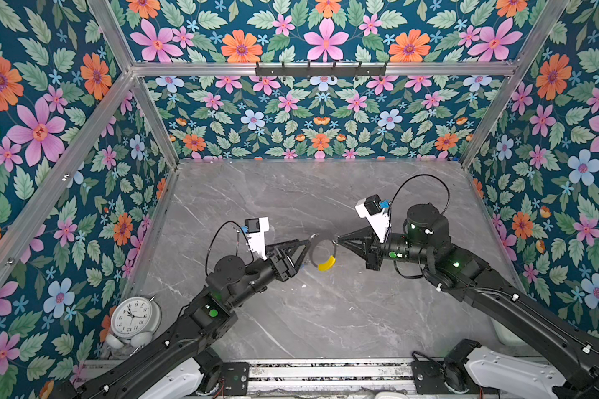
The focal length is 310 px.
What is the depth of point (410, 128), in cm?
115.7
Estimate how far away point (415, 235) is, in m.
0.573
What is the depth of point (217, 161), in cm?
126.3
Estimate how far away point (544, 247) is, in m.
0.883
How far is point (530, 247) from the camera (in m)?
0.936
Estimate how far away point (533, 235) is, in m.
0.926
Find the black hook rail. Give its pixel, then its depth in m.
(284, 70), 0.940 m
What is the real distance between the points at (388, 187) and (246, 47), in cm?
68.5
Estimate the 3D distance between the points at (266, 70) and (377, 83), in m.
0.367
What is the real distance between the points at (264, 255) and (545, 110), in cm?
87.8
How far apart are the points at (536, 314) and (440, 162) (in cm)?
86.9
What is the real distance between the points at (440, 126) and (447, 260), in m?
0.735
